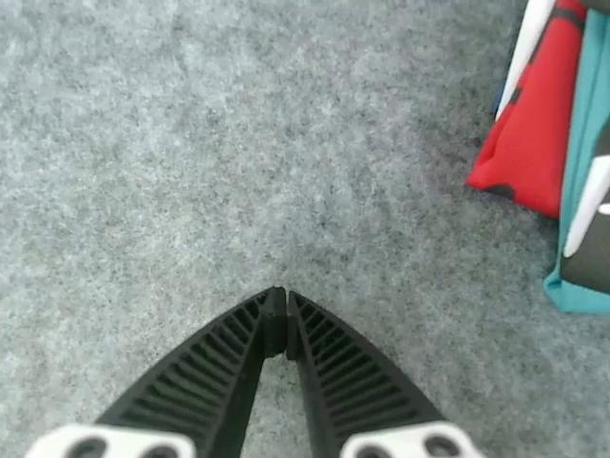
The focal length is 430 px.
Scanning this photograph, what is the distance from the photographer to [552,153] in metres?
0.114

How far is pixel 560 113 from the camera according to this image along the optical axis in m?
0.111

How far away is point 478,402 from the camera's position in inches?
4.79

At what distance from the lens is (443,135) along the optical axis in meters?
0.138

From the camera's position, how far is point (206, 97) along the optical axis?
14.4cm

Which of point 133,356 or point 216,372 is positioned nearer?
point 216,372

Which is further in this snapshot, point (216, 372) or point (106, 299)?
point (106, 299)

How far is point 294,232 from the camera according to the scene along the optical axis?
13.7cm

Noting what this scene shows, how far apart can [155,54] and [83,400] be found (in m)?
0.114

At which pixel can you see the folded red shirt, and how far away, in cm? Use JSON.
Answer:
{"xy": [529, 133], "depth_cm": 11.5}

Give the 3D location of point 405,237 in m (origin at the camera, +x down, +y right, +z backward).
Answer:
(0.003, 0.031, -0.135)

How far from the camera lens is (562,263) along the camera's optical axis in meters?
0.113

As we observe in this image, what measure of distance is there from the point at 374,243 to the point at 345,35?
0.069 meters

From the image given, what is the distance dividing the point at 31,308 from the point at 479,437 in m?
0.143

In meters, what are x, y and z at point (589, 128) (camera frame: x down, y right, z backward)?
(-0.025, 0.070, -0.106)

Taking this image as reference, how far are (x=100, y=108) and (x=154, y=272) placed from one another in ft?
0.189

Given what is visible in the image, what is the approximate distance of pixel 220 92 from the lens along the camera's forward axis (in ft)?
0.472

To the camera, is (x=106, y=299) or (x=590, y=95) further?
(x=106, y=299)
